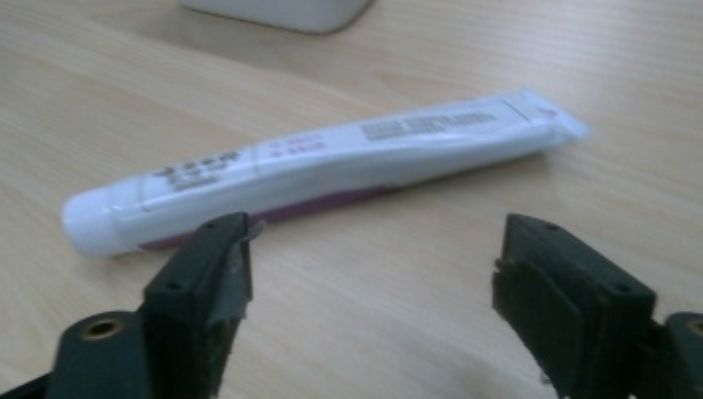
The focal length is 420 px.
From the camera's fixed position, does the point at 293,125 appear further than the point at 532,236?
Yes

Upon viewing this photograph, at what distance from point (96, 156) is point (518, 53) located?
0.226 meters

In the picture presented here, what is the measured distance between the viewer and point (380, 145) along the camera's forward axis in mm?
158

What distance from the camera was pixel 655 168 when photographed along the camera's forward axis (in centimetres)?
16.9

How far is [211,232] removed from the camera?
8.9 cm

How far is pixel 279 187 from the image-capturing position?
0.516 ft

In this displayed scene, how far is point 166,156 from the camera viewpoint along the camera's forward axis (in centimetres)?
21.0

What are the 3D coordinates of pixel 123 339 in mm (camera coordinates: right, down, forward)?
(-34, 21, 60)

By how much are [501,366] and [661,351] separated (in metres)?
0.074

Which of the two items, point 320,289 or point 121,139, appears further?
point 121,139

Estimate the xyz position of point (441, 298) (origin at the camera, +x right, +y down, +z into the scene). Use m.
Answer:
(0.031, 0.035, 0.148)

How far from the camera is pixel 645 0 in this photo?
9.20 inches

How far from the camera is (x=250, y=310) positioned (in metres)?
0.154

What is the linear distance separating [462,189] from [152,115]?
0.561ft

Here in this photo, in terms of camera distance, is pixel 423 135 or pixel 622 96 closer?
pixel 423 135

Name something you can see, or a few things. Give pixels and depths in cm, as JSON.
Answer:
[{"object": "white toothpaste tube", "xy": [314, 170], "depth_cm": 15.7}]

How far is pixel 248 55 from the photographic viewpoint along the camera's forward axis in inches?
9.95

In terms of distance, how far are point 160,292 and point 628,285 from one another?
0.075 metres
